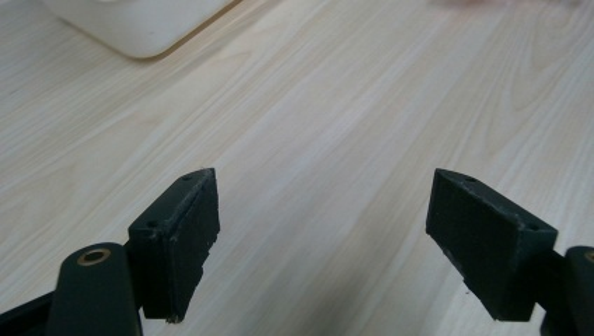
Let me know the depth of the surface at x=67, y=184. Report lengths in m. A rough figure will do.
0.17 m
Which is the more faraway one, the surface at x=282, y=318 or the surface at x=465, y=132?
the surface at x=465, y=132
Quick one: the surface at x=335, y=83 nearer the lens than the surface at x=572, y=188?
no
Please report the distance between the lens and the surface at x=53, y=72. Report lengths in m. A rough figure will do.
0.22 m
What depth does the camera see the surface at x=130, y=72 at? Report lengths in m. A rough figure will do.
0.22 m
Could you work out the distance between the surface at x=572, y=188 and the surface at x=53, y=72? Report lengths in m. A rough figure will do.
0.33 m
I'm wondering how far the surface at x=335, y=83 is from the surface at x=130, y=72. Report lengths in m. A rough figure will do.
0.14 m
